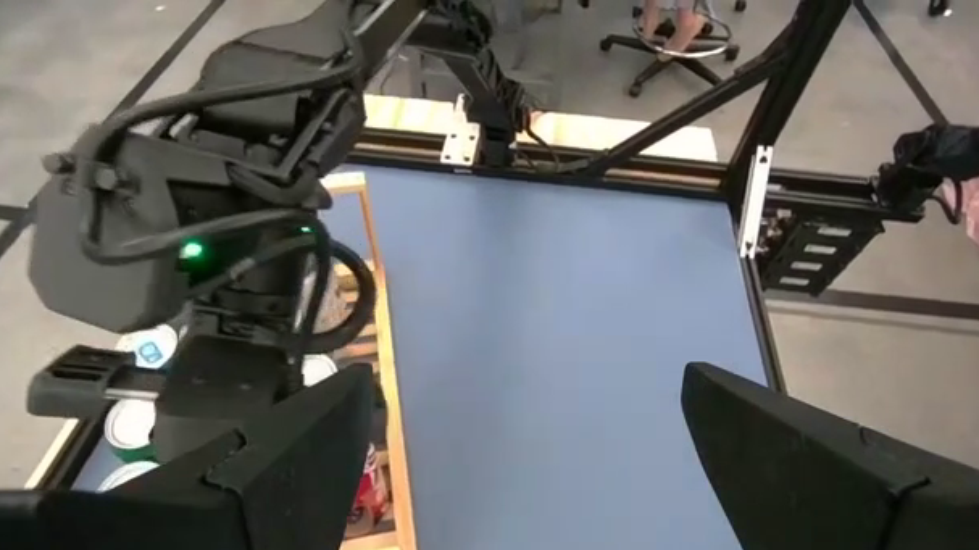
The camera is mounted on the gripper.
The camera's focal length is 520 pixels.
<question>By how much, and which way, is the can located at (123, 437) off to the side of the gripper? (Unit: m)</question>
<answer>left 0.303</answer>
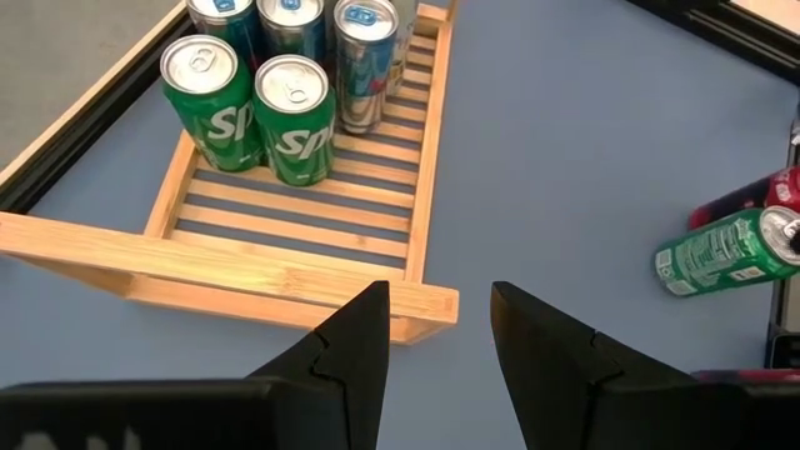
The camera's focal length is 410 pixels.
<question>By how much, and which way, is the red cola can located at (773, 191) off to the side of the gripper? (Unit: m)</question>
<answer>right 0.338</answer>
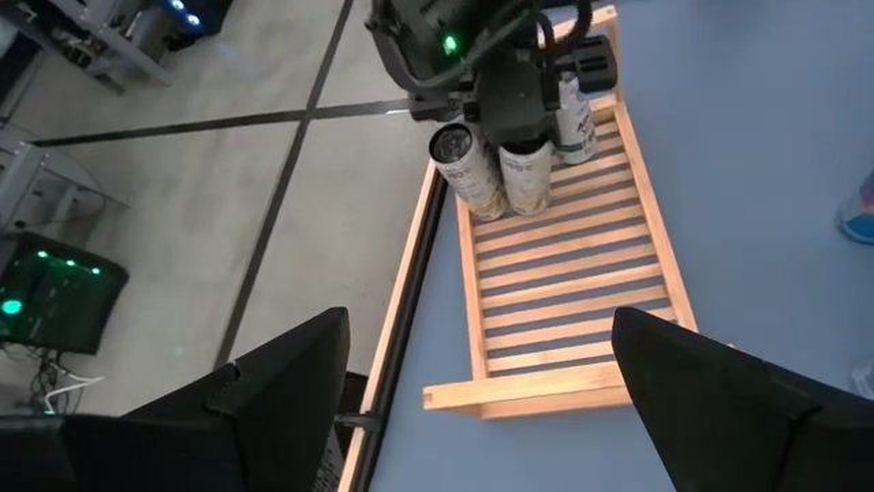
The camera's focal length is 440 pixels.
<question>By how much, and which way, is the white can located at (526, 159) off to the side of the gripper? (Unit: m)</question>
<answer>right 0.077</answer>
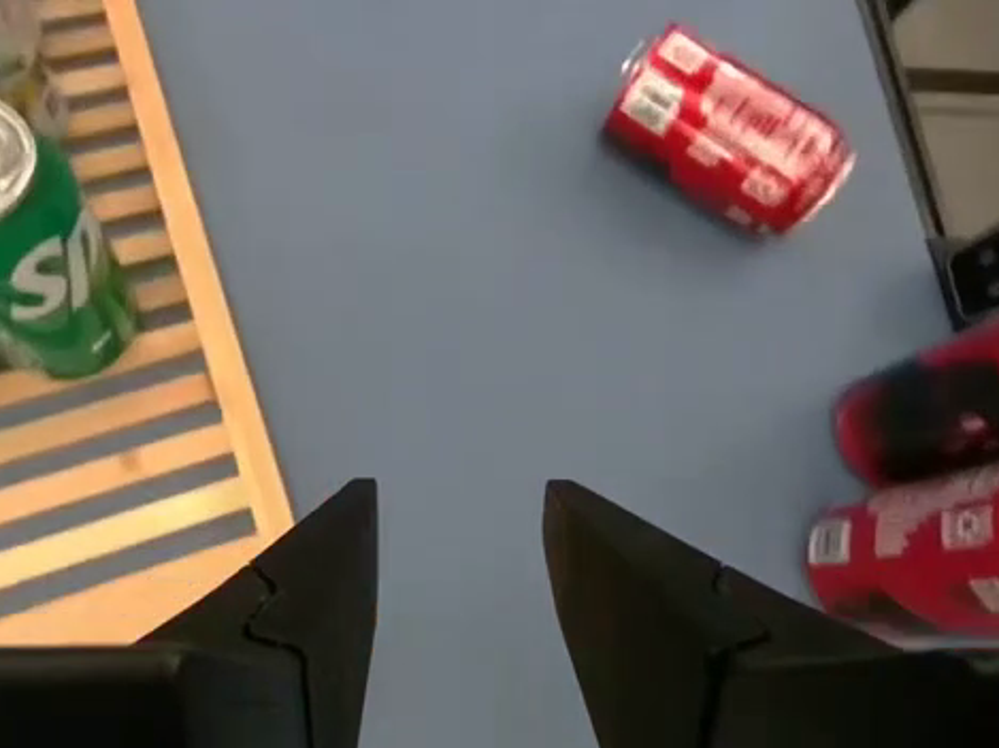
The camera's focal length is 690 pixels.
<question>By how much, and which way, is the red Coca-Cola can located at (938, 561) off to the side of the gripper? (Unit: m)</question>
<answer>right 0.194</answer>
